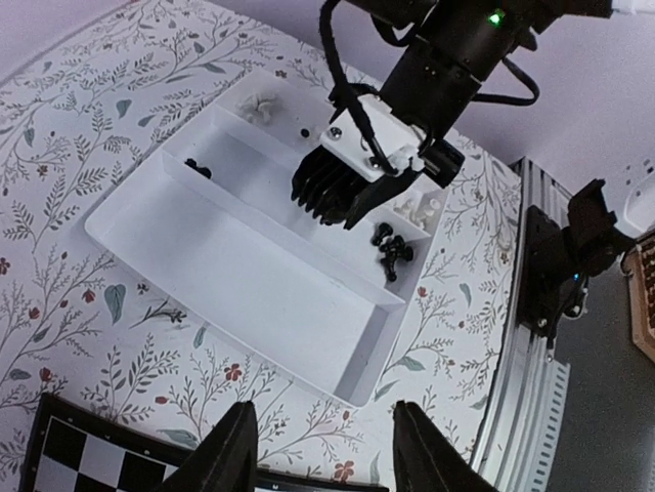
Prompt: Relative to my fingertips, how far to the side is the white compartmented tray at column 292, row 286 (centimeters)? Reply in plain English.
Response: With respect to the gripper tips, the lateral displacement of the white compartmented tray is 2.9 cm to the left.

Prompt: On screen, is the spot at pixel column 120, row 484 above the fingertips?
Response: No.

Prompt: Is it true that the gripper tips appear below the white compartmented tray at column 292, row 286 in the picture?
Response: Yes.

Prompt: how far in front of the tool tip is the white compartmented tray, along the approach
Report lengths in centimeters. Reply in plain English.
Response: Looking down the gripper's axis, the fingertips are behind the white compartmented tray by 19.4 cm.

